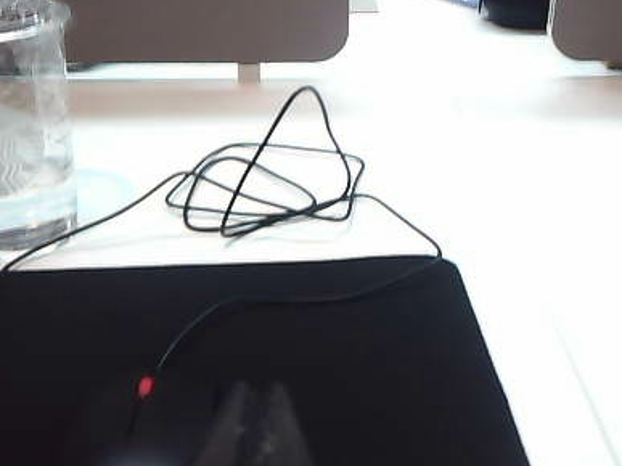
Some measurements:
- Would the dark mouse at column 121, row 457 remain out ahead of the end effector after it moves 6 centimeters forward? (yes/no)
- yes
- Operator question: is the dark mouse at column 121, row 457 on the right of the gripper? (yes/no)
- no
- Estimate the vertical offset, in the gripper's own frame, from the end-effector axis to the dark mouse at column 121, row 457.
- down: 16.2 centimeters
